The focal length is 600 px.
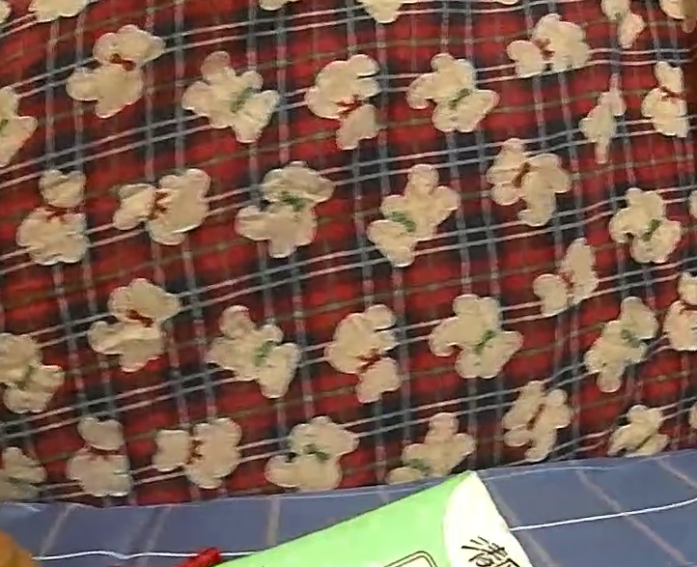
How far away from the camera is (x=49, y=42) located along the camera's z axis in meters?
0.422

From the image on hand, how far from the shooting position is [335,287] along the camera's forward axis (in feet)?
1.594

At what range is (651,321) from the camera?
503 millimetres

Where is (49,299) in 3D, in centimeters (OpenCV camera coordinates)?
(-24.0, 0.1, 44.0)

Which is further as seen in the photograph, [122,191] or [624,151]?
[624,151]

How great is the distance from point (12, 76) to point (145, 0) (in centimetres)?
12.3

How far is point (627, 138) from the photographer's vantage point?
511 millimetres

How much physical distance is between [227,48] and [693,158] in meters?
0.444

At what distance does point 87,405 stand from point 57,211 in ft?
0.532

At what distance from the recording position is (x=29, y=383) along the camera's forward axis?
17.39 inches

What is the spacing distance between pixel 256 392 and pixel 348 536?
385 millimetres

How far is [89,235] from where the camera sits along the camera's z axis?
443 millimetres

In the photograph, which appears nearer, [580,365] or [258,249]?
[258,249]

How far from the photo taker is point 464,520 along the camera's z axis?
114mm

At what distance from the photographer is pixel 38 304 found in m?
0.438

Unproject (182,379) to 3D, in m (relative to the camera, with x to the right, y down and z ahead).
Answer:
(-0.135, 0.074, 0.468)

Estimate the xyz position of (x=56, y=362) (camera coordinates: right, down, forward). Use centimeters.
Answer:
(-24.0, 5.3, 44.6)

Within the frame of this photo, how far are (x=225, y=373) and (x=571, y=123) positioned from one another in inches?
14.42

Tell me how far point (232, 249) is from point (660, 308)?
15.40 inches

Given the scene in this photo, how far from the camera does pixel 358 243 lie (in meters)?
0.487
